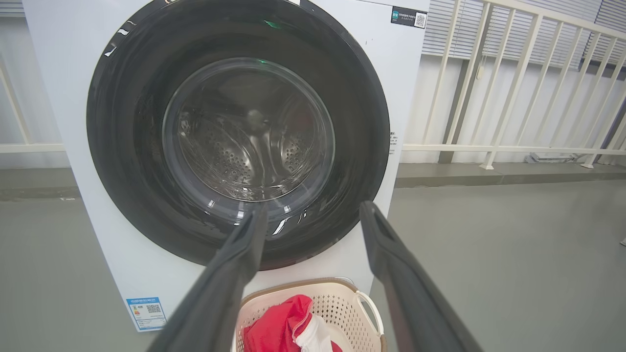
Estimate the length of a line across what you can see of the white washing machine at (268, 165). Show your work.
Actual size ≈ 57.8 cm
Opposite edges: (72, 165), (397, 165)
Size in pixels = 397 - 72 = 325 px
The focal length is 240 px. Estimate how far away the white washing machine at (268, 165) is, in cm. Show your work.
Distance from the camera = focal length × actual size / size in pixels = 240 × 57.8 / 325 = 42.7 cm
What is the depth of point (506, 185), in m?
1.50
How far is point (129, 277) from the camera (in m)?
0.47
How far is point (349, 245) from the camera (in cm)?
55.2
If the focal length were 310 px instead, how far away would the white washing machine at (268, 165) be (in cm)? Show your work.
Distance from the camera = focal length × actual size / size in pixels = 310 × 57.8 / 325 = 55.1 cm
